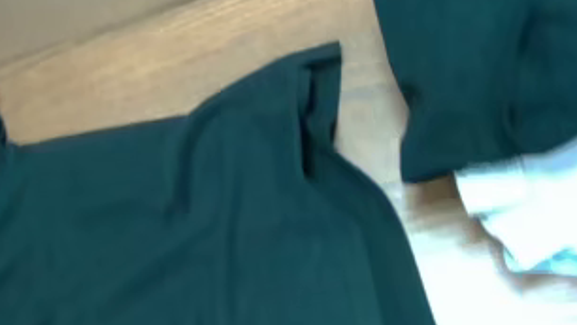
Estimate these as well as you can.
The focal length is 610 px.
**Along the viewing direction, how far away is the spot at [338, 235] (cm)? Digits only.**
48.0

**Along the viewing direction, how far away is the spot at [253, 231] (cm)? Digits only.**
50.3

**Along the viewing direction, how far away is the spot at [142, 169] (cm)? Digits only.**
56.1

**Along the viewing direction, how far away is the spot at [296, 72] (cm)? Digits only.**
55.3

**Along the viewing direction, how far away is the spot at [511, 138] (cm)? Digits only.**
37.3

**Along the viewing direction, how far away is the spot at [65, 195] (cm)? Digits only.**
57.0

